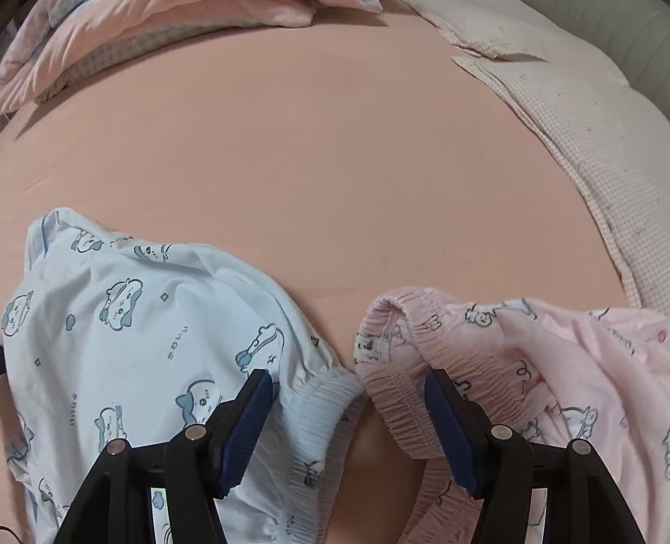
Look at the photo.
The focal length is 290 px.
depth to point x=453, y=456 ... 7.5cm
measured depth of point x=145, y=364 ... 15.6cm
depth at point x=504, y=84 ... 29.8cm
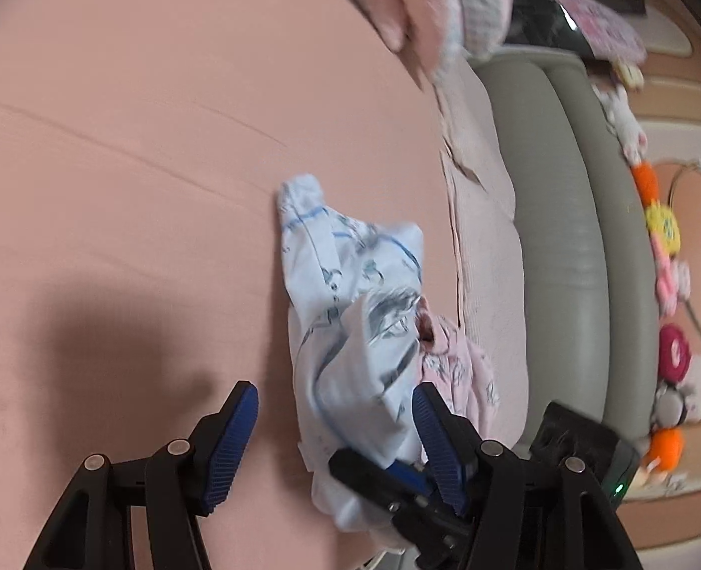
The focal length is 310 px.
depth to point x=509, y=424 ... 56.8cm
measured depth of point x=175, y=178 ... 13.8cm
depth at point x=281, y=326 ... 19.4cm
